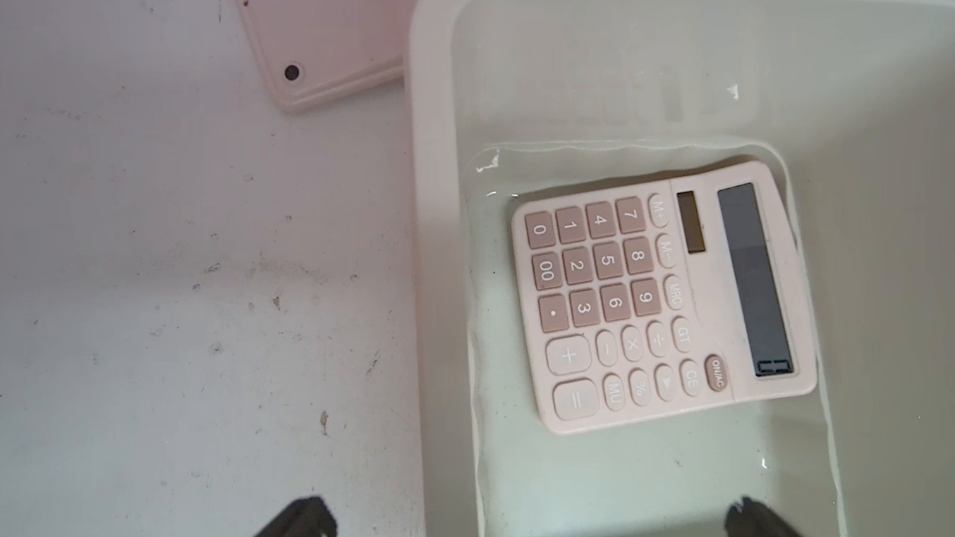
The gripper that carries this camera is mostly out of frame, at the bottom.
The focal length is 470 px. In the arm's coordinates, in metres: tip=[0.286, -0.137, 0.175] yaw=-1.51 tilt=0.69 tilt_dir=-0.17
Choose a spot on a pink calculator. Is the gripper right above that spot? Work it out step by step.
Pink calculator: pixel (658, 299)
Spot straight below the gripper: (467, 426)
Gap right in the image: about 0.097 m
Gap up in the image: about 0.061 m
Image right, in the arm's axes = (cos(yaw), sin(yaw)) = (cos(-1.51), sin(-1.51)) = (0.061, -0.998)
Image up, in the arm's axes = (-sin(yaw), cos(yaw)) = (0.998, 0.061)
Move = gap right * image right + gap up * image up = 0.097 * (0.061, -0.998) + 0.061 * (0.998, 0.061) = (0.067, -0.093) m
New position = tip + move = (0.286, -0.137) + (0.067, -0.093) = (0.353, -0.230) m
Distance to move = sqrt(0.067^2 + (-0.093)^2) = 0.115 m
Lined up (within 0.02 m)? 0.115 >= 0.02, so no
